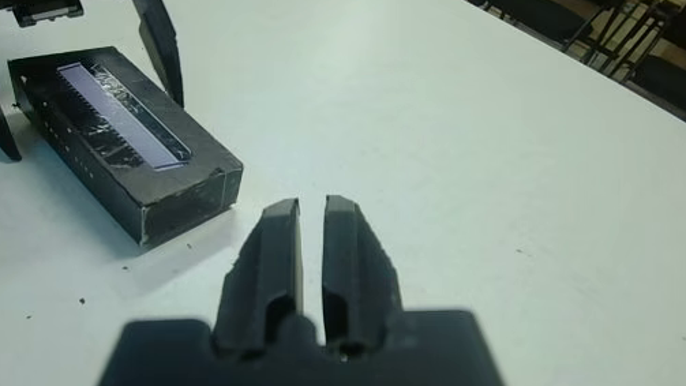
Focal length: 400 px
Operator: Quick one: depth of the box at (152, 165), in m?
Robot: 0.179 meters
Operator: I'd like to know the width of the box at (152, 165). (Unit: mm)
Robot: 60 millimeters
